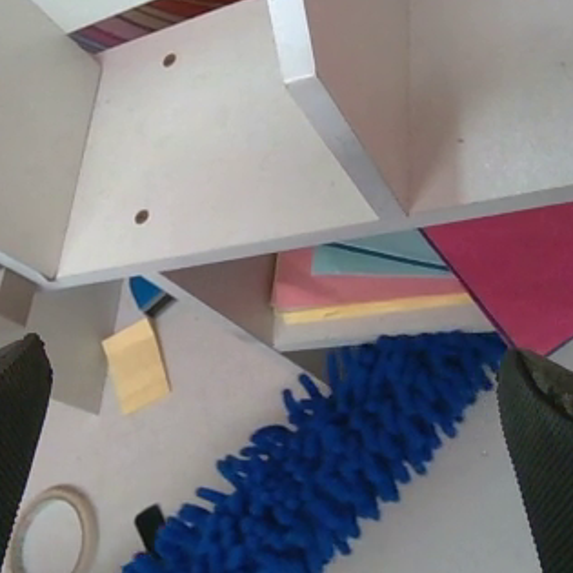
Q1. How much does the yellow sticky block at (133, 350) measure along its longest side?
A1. 7 cm.

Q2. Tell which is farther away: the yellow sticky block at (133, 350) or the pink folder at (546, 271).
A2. The yellow sticky block.

